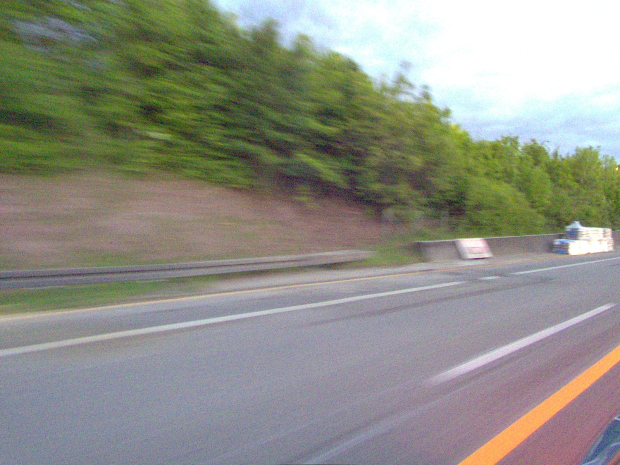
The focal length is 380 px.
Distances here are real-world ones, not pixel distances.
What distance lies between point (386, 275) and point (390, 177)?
1032cm

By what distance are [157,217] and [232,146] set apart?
5.61m

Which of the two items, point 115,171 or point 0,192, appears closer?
point 0,192

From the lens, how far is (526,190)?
30.9 m

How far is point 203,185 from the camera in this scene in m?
17.6

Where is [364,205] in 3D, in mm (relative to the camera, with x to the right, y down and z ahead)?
(3214, -1501, 22609)

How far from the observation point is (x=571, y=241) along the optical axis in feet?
80.3

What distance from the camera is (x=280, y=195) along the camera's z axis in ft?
63.7

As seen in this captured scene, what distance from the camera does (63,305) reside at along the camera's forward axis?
7230mm

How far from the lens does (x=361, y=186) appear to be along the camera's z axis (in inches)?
799

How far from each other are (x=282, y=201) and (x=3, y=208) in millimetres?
10868

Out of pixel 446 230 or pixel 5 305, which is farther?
pixel 446 230

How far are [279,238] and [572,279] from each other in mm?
10479

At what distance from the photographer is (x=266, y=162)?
18.2 m

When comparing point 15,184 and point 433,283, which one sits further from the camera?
point 15,184

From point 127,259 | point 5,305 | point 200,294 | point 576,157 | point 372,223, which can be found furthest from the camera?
point 576,157

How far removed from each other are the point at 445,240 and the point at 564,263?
18.2 ft

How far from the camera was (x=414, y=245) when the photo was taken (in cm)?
1720

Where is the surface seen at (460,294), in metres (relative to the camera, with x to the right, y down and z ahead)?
(3.55, 1.40, 9.00)

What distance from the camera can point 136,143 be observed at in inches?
631

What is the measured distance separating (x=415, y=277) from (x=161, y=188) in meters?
10.8

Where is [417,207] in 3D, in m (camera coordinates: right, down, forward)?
(6.71, -1.49, 23.92)

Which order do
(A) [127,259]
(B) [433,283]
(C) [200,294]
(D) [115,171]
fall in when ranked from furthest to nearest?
1. (D) [115,171]
2. (A) [127,259]
3. (B) [433,283]
4. (C) [200,294]
